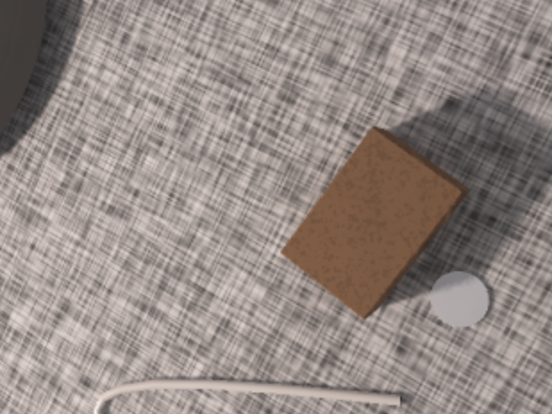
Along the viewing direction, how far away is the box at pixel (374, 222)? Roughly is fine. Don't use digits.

Three hundred eighty-nine millimetres

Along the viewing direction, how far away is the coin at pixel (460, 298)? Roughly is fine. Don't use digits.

Four hundred sixteen millimetres

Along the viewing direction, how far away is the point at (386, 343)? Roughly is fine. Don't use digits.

Four hundred twenty-eight millimetres

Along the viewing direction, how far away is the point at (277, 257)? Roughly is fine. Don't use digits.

Four hundred forty-one millimetres

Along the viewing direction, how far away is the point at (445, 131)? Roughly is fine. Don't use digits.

Four hundred seventeen millimetres

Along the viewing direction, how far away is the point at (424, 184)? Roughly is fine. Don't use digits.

Three hundred eighty-three millimetres

